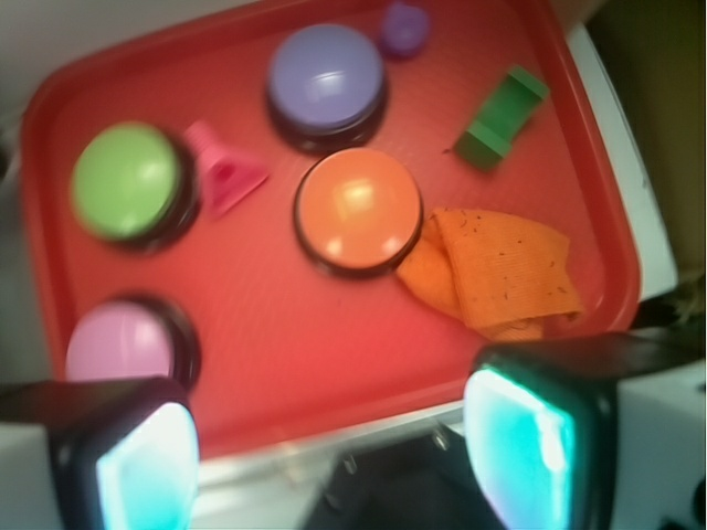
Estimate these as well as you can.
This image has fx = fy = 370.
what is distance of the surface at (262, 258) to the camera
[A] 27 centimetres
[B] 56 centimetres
[A] 27 centimetres
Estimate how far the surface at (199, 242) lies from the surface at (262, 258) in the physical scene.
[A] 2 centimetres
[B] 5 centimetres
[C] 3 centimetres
[B] 5 centimetres
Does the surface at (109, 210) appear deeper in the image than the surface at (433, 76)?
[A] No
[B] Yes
[A] No
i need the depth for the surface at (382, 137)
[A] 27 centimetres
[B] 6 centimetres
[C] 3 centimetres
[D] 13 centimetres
[A] 27 centimetres
